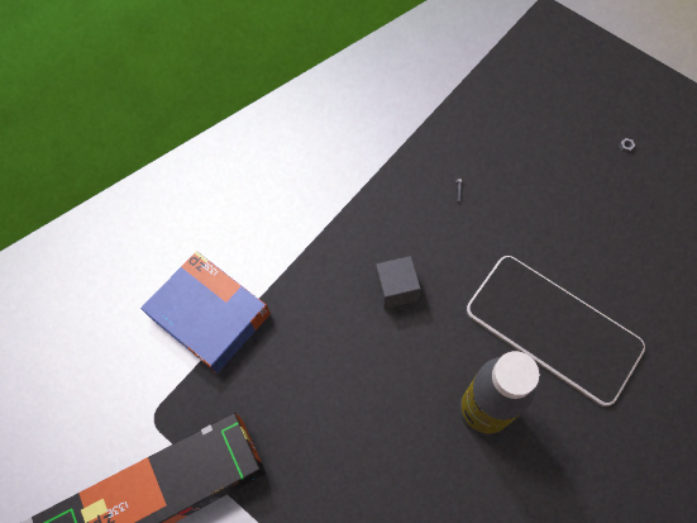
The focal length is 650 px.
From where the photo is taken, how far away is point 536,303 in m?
0.593

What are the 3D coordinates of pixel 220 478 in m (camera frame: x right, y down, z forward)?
(-0.100, 0.170, 0.517)

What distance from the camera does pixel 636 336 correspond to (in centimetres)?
57.8

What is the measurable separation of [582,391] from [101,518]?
0.407 meters

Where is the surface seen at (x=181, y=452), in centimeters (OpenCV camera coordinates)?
(-13.3, 15.3, 52.6)

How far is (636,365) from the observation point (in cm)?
57.5

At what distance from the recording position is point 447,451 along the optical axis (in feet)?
1.811

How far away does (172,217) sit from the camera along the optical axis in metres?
0.650

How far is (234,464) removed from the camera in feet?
1.709

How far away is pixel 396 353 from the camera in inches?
23.12

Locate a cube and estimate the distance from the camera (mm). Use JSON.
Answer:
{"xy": [397, 283], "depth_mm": 579}

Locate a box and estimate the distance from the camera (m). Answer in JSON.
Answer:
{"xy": [127, 508], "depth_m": 0.511}

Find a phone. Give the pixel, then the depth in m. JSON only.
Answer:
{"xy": [557, 331], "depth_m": 0.582}

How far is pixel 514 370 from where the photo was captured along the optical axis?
0.437 metres
